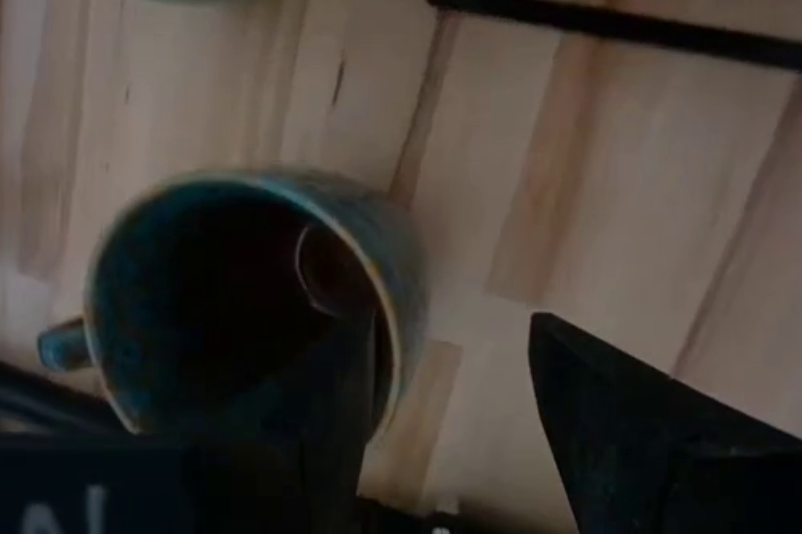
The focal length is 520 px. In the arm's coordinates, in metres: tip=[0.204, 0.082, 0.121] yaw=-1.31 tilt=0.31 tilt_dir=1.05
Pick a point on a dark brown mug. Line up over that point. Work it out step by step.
Dark brown mug: at (244, 303)
Spot straight below the gripper: (502, 257)
Offset right in the picture ≈ -0.098 m
Offset up in the picture ≈ -0.015 m
Picture right, in the arm's axes = (cos(yaw), sin(yaw)) = (cos(-1.31), sin(-1.31)) = (0.258, -0.966)
Picture up, in the arm's axes = (-sin(yaw), cos(yaw)) = (0.966, 0.258)
Move = offset right * picture right + offset up * picture up = -0.098 * (0.258, -0.966) + (-0.015) * (0.966, 0.258) = (-0.040, 0.091) m
Target = tip + move = (0.204, 0.082) + (-0.040, 0.091) = (0.164, 0.173) m
Distance to move = sqrt((-0.040)^2 + 0.091^2) = 0.099 m
Already lined up (within 0.02 m)? 0.099 >= 0.02, so no
